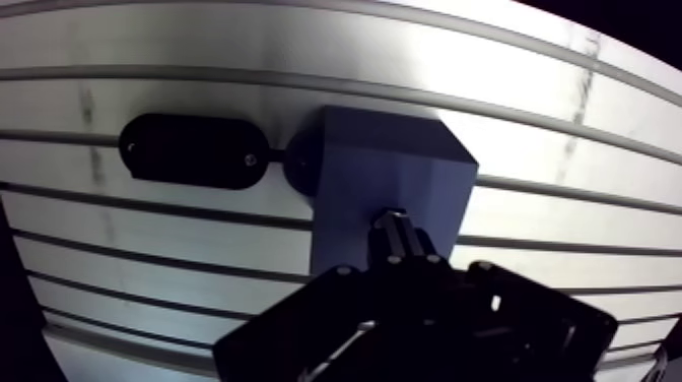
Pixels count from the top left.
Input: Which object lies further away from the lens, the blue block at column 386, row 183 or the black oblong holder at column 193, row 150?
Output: The black oblong holder.
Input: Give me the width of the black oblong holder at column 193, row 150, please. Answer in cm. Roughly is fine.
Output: 4 centimetres.
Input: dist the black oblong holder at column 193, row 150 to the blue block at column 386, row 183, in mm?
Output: 125 millimetres.
